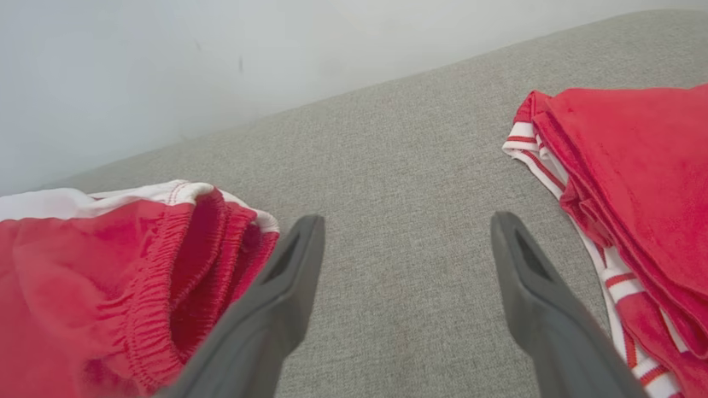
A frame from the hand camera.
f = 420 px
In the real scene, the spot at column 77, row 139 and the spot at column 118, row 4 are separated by 7.7 inches, point to point.
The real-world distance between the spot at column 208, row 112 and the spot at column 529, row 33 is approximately 16.5 inches.
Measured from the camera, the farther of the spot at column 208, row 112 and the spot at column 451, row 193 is the spot at column 208, row 112.
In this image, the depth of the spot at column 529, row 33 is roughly 19.9 inches.
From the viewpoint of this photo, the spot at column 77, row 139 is 23.3 inches away.
